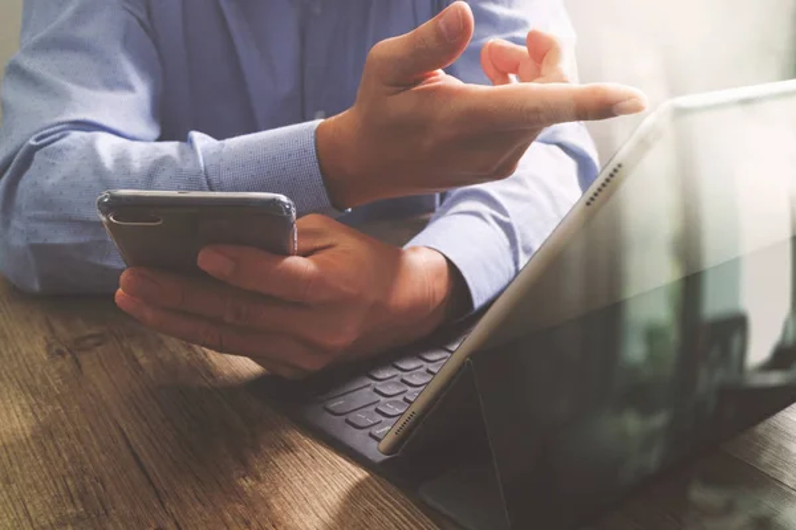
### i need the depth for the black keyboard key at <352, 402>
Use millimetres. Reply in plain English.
It's 492 millimeters away.

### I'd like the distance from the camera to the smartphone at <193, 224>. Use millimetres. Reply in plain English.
That's 460 millimeters.

